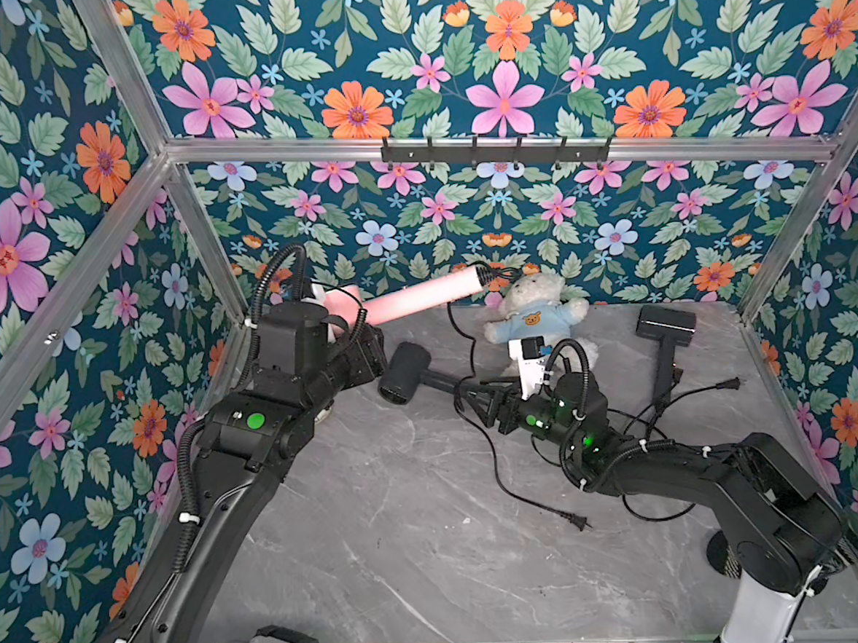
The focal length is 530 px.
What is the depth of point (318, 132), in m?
0.938
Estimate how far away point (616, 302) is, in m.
1.249
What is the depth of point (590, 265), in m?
1.174
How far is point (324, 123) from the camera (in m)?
0.925
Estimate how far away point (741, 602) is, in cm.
59.6
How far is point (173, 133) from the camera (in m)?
0.940
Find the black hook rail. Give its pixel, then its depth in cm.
(432, 154), 94.1 cm
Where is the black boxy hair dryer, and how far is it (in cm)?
(673, 326), 112.2 cm
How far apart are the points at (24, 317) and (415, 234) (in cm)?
66.0
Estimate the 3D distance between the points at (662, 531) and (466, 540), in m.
0.331
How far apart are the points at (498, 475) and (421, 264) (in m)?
0.494
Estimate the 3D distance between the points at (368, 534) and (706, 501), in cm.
57.4
